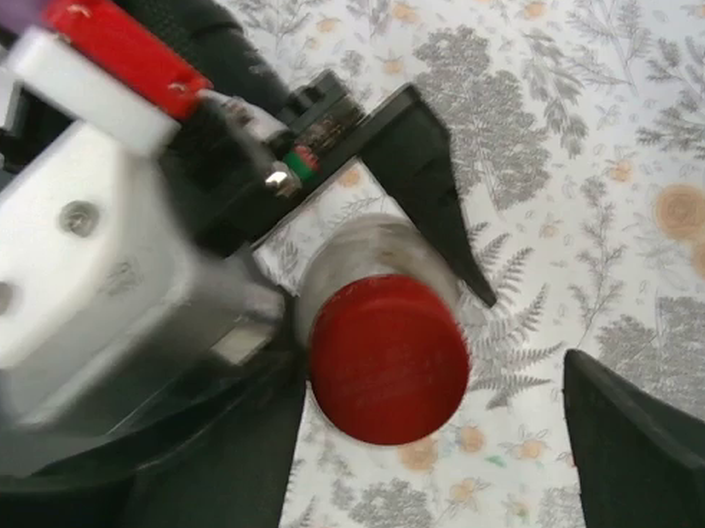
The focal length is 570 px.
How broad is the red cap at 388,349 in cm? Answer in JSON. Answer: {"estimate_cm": 3.7}
